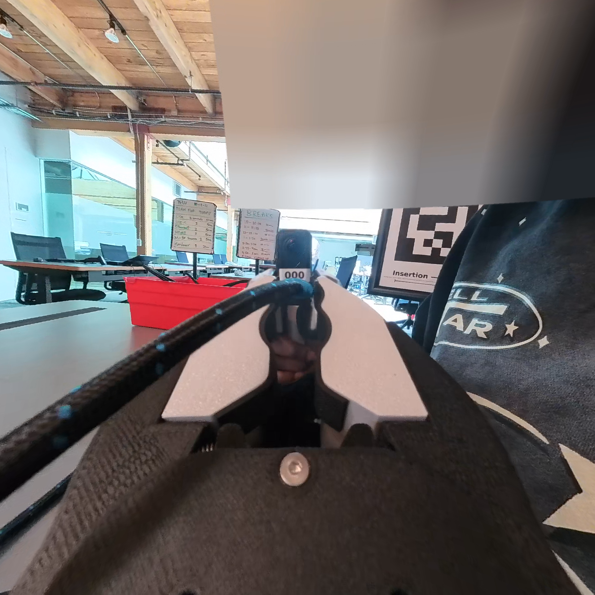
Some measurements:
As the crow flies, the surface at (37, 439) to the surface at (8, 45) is 597 centimeters.
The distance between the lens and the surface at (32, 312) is 60 centimeters.
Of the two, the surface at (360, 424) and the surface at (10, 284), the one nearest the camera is the surface at (360, 424).
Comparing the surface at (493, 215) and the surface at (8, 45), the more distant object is the surface at (8, 45).
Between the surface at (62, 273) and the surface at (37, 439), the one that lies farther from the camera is the surface at (62, 273).
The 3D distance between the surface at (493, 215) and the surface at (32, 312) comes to 90 centimeters.
